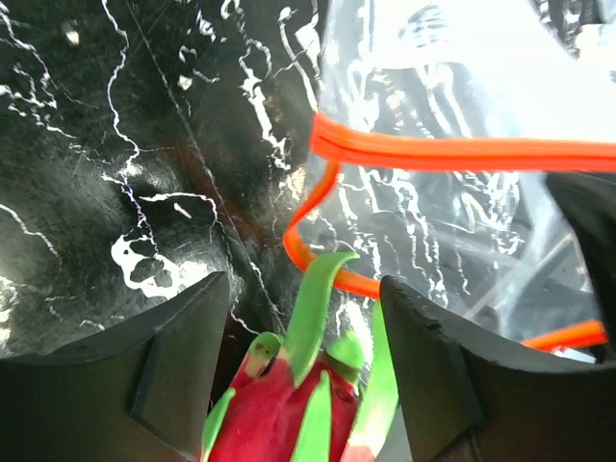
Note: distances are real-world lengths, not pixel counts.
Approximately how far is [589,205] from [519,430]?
0.371 feet

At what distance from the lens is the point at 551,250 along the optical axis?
16.65 inches

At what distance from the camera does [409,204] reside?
291mm

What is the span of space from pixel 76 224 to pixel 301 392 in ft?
0.440

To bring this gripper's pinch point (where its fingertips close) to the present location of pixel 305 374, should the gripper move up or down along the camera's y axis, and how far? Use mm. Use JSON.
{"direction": "down", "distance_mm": 52}

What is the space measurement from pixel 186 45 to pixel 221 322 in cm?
13.8

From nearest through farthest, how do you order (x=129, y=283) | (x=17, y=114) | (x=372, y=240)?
(x=17, y=114), (x=129, y=283), (x=372, y=240)

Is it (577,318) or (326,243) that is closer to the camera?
(326,243)

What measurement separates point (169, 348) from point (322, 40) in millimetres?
203

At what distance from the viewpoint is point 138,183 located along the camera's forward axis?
0.605ft

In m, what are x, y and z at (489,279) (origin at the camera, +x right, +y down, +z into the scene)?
(0.180, 0.045, 0.372)

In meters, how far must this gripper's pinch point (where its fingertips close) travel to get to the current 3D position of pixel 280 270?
0.091

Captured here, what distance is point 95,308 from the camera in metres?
0.184

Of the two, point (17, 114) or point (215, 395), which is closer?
point (17, 114)

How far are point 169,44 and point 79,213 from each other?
0.092 m

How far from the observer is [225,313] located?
0.478 feet

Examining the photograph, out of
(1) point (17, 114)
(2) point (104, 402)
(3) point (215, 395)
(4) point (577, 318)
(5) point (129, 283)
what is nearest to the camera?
(2) point (104, 402)

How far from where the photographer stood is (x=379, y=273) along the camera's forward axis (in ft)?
0.941

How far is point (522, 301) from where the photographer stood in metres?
0.402

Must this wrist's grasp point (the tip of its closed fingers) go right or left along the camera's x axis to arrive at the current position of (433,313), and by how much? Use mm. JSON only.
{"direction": "right", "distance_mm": 36}

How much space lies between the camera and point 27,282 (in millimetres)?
167

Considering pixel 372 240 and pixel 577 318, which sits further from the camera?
pixel 577 318

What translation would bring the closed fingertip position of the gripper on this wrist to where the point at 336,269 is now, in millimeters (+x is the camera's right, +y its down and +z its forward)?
(16, 0, 53)

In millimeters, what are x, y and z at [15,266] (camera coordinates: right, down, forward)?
(-130, 14, 164)

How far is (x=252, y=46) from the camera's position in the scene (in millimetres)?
203

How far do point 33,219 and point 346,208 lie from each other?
0.176 meters

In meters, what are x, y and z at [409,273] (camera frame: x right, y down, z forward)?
(0.081, 0.032, 0.305)
